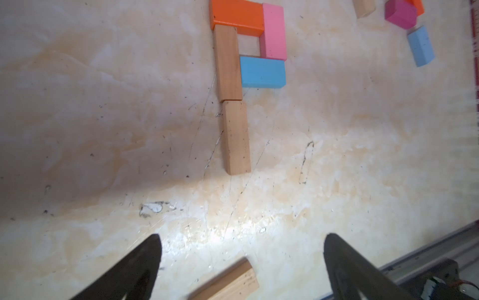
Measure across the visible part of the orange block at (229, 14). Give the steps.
True size ≈ 6.2 cm
Opposite edges: (210, 12), (263, 20)
Size in the image = √((263 − 210)² + (20 − 12)²) = 54 px
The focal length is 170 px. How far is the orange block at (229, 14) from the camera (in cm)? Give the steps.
Depth = focal length × true size / size in the image = 170 × 6.2 / 54 = 19.5 cm
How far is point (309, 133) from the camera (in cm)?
23.3
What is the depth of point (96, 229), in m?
0.152
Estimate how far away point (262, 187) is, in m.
0.208
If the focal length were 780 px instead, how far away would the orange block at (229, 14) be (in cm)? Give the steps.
Depth = focal length × true size / size in the image = 780 × 6.2 / 54 = 89.6 cm
